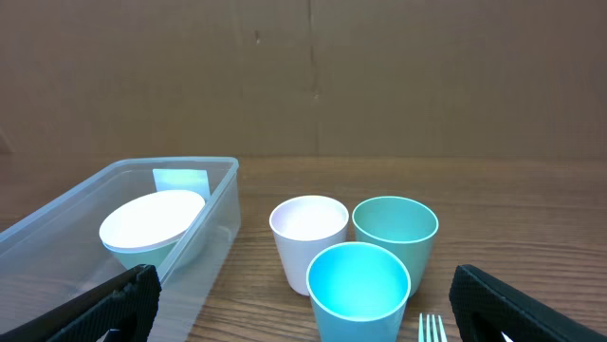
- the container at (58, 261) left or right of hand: left
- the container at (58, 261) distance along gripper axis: 0.184 m
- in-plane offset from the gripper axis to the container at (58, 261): left 0.263 m, down 0.156 m
